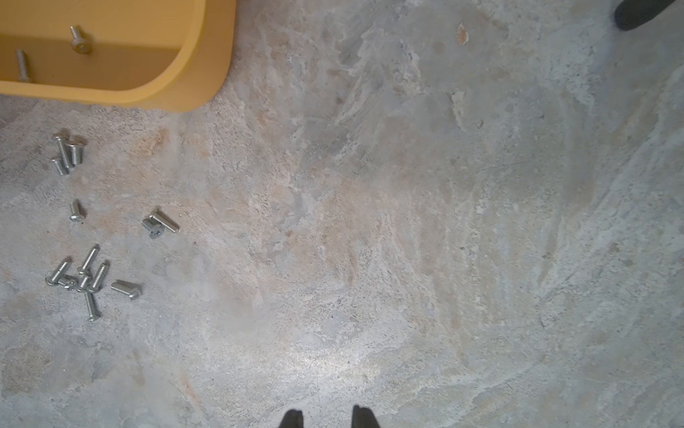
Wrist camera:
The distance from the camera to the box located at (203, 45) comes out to 17.0 centimeters.
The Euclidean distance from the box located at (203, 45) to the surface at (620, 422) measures 35.6 centimeters.
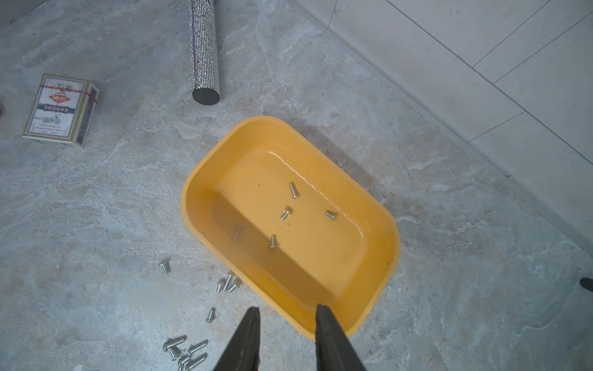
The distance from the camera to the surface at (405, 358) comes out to 28.2 centimeters.
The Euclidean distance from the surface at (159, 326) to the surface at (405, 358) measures 32.6 centimeters.
